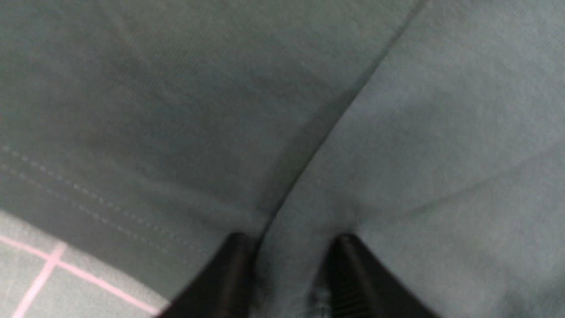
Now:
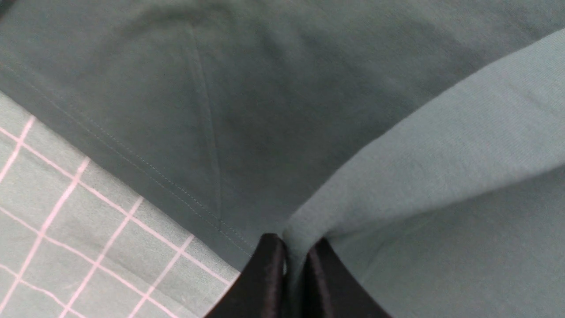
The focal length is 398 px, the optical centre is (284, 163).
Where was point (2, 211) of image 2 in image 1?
out of view
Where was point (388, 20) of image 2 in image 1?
out of view
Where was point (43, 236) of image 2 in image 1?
out of view
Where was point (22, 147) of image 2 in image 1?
out of view
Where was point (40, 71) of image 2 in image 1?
out of view
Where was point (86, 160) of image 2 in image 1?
out of view
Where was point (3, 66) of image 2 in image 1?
out of view
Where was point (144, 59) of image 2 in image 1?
out of view
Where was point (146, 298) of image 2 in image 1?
out of view
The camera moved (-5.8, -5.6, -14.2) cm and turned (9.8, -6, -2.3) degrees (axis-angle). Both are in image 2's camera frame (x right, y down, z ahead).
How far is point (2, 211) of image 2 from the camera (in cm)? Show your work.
Match in image 1: out of view, so can't triangulate
Depth ≈ 26.1 cm
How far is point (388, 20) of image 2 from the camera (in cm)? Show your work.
Match in image 1: out of view, so can't triangulate
Depth ≈ 20.0 cm
